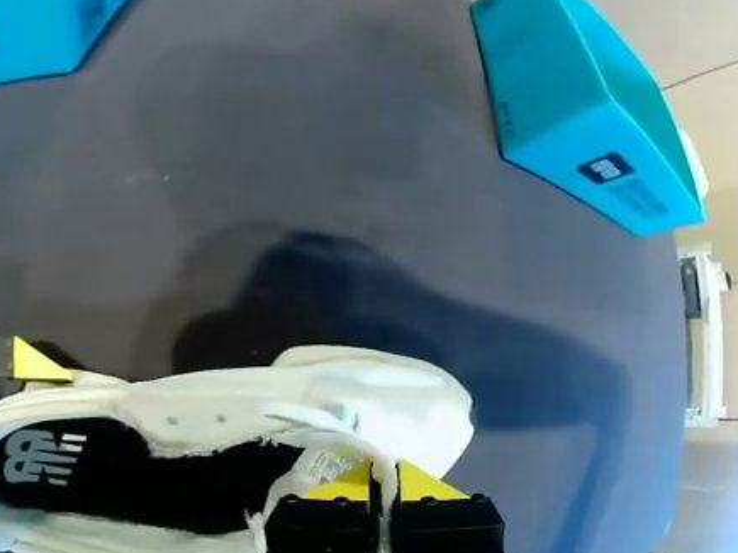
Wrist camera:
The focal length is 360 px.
### Distance of pixel (338, 134) from the lens? Use millimeters. Number only.
264

### I want to know how far pixel (297, 224) is from the camera. Use millimeters. Number only.
234

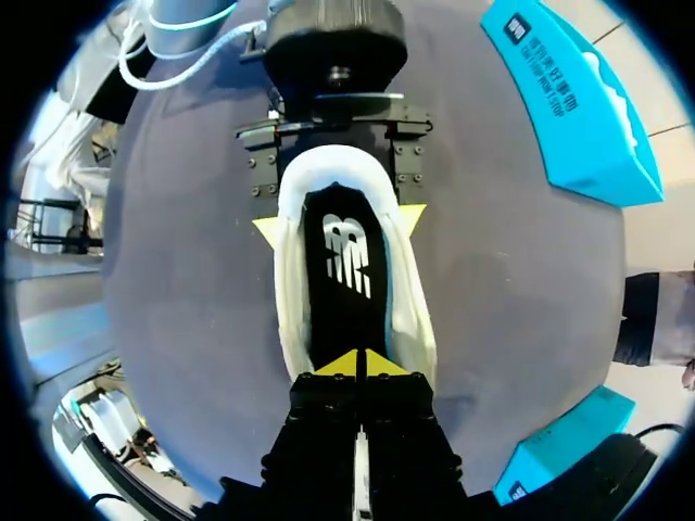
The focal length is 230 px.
### Distance of pixel (253, 316) from the lens? Use millimeters. Number only.
193

### I want to know how far the black insole @ (342, 271) is from the camera. Use millimeters. Number only.
161

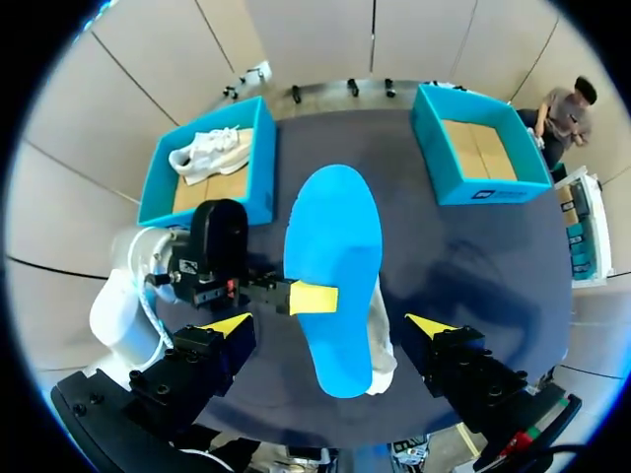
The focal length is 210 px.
### Distance of pixel (324, 257) from the lens? Use millimeters. Number only.
181

### I want to know how far the insole @ (333, 271) is from the camera. Use millimeters. Number only.
178

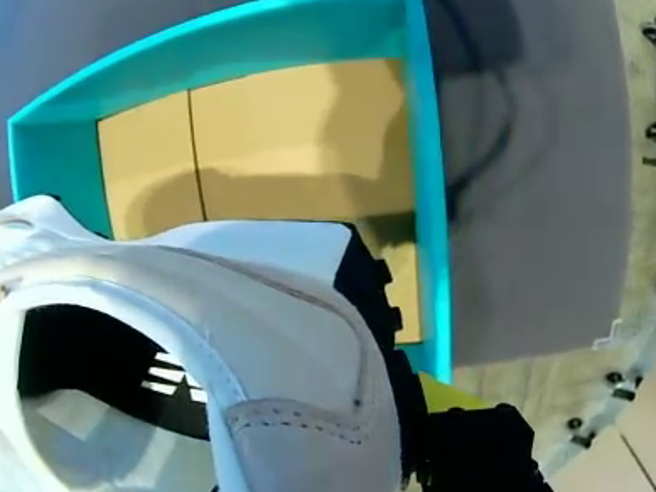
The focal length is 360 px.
### Distance of pixel (589, 142) from the lens? Use millimeters. Number only.
269

### I want to know how far pixel (543, 32) is from the camera. Use millimeters. Number only.
248

